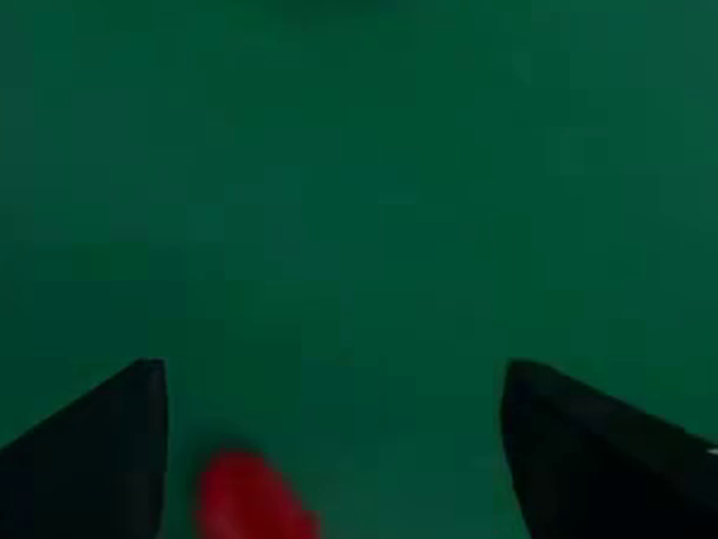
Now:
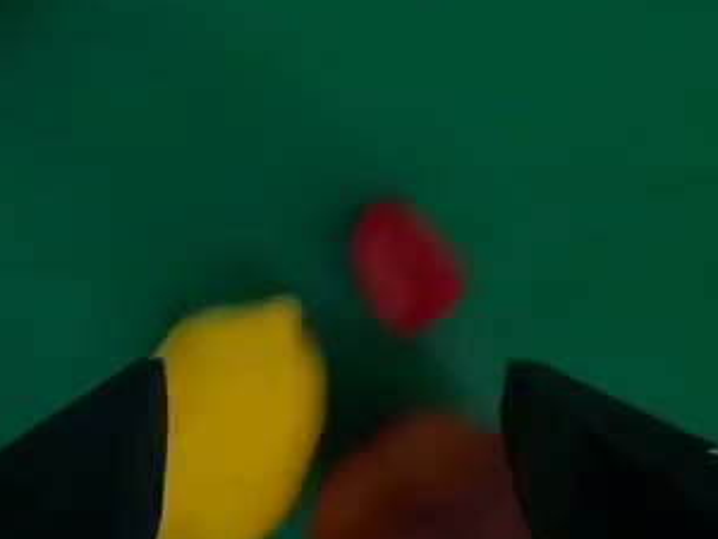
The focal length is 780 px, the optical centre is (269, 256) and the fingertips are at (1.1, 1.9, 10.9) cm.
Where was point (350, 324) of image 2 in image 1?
out of view
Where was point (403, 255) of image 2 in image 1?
[255, 504]
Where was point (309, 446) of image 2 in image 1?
out of view
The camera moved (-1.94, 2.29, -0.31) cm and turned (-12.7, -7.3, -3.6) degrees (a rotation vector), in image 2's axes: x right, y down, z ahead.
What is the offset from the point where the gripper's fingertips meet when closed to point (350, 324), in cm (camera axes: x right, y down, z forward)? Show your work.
Match in image 1: out of view, so can't triangulate
Depth ~ 22.8 cm
Right of the camera = (x - centre x) * depth / focal length = (350 - 269) * 22.8 / 780 = 2.4 cm
Down from the camera = (y - centre y) * depth / focal length = (324 - 256) * 22.8 / 780 = 2.0 cm
From the fingertips = (right, down, depth) - fingertips = (2.4, 2.0, 22.8) - (1.1, 1.9, 10.9) = (1.3, 0.1, 11.9) cm
Between the fingers? no
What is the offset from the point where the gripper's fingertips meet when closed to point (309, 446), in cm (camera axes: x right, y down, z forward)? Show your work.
Match in image 1: out of view, so can't triangulate
Depth ~ 19.3 cm
Right of the camera = (x - centre x) * depth / focal length = (309 - 269) * 19.3 / 780 = 1.0 cm
Down from the camera = (y - centre y) * depth / focal length = (446 - 256) * 19.3 / 780 = 4.7 cm
From the fingertips = (right, down, depth) - fingertips = (1.0, 4.7, 19.3) - (1.1, 1.9, 10.9) = (-0.1, 2.8, 8.4) cm
Between the fingers? no
